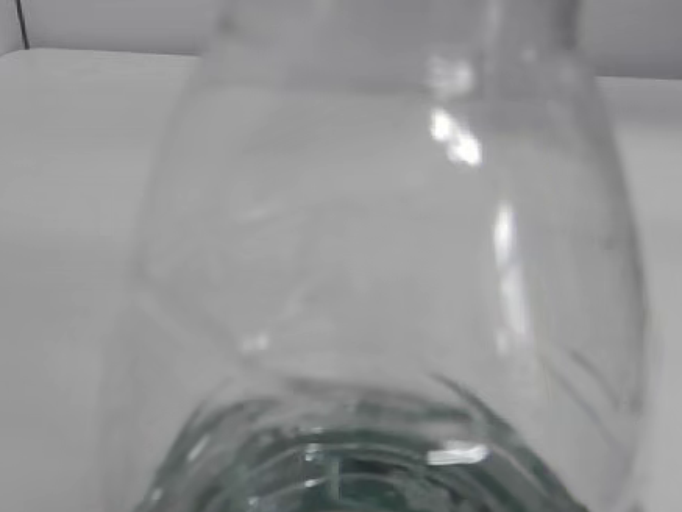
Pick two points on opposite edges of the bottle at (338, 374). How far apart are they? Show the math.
Actual size ≈ 20.2 cm
Opposite edges: (116, 374), (645, 374)
Apparent size = 645 - 116 = 529 px
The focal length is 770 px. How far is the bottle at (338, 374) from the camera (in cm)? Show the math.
Distance = focal length * actual size / apparent size = 770 * 20.2 / 529 = 29.4 cm
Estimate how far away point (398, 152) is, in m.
0.453
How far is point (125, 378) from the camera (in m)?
0.284
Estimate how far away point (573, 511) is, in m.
0.237
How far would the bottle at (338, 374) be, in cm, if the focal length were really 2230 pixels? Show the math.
Distance = focal length * actual size / apparent size = 2230 * 20.2 / 529 = 85.2 cm
